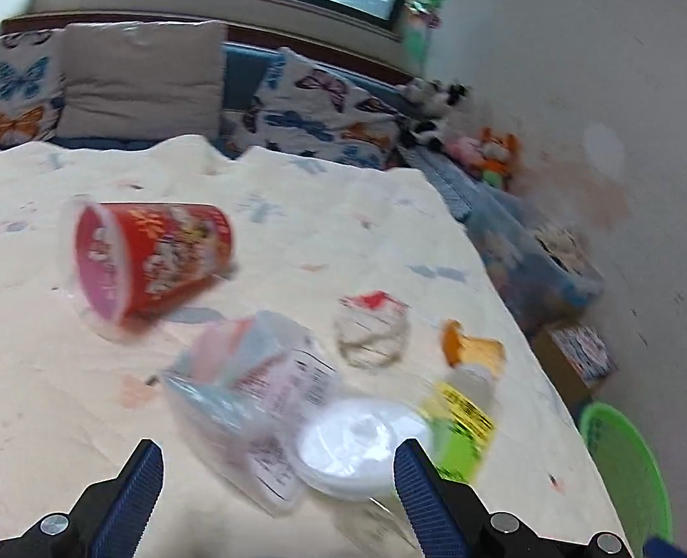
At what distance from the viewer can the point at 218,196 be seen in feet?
1.347

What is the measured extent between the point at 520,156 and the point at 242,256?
138.9 centimetres

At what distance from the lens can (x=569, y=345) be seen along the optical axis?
99.0 centimetres

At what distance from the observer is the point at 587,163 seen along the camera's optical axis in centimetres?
112.4

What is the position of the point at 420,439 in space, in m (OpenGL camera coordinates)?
(0.043, -0.083, -0.197)

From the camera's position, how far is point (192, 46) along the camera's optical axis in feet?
3.874

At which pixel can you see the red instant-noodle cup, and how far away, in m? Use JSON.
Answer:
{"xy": [150, 262], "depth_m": 0.220}

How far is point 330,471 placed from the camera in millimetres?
174

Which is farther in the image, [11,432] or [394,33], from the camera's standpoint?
[394,33]

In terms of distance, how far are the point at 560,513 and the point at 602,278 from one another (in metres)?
1.040

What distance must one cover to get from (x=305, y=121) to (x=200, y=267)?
1.302 metres

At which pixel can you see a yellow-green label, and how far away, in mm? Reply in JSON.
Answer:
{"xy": [461, 420], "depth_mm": 231}

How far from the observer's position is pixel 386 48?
2.131 meters

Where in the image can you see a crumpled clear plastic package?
(251, 394)

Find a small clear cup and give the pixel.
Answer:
(370, 327)

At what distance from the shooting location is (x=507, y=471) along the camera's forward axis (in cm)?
27.1

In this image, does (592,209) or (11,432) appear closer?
(11,432)

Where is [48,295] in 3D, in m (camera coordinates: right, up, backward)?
(-0.212, -0.004, -0.232)

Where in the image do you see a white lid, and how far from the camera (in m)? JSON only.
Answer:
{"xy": [357, 443], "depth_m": 0.189}

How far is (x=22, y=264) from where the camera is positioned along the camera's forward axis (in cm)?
24.2

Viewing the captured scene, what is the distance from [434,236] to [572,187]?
980 millimetres

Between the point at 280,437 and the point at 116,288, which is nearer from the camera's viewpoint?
the point at 280,437
